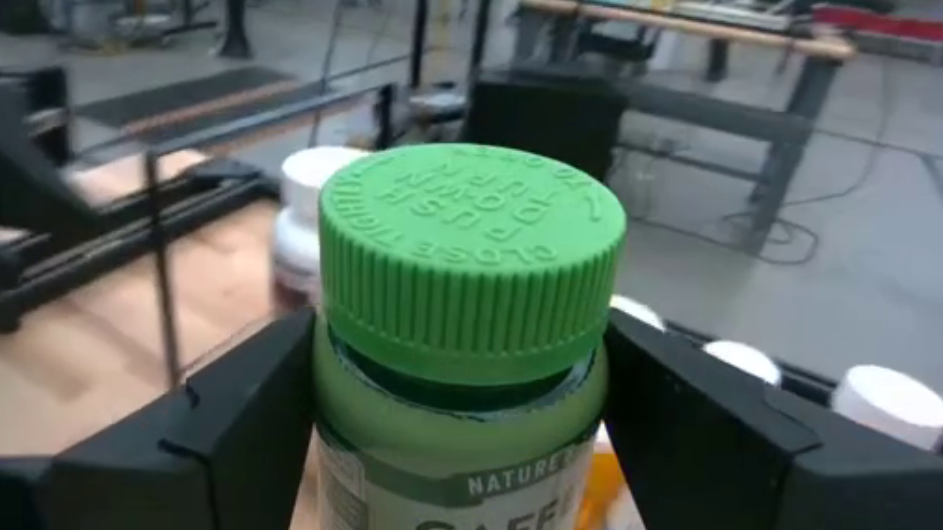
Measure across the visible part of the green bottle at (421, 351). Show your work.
Real size ≈ 4.3 cm
Endpoints: (314, 347), (604, 359)
Apparent size = √((604 − 314)² + (359 − 347)²) = 290 px
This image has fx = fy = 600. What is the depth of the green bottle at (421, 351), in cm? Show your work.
Distance from the camera = focal length × real size ÷ apparent size = 600 × 4.3 ÷ 290 = 8.9 cm
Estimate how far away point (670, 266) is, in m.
2.279
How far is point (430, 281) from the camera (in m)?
0.075
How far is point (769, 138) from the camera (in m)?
2.496
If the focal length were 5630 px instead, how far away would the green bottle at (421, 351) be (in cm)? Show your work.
Distance from the camera = focal length × real size ÷ apparent size = 5630 × 4.3 ÷ 290 = 83.5 cm
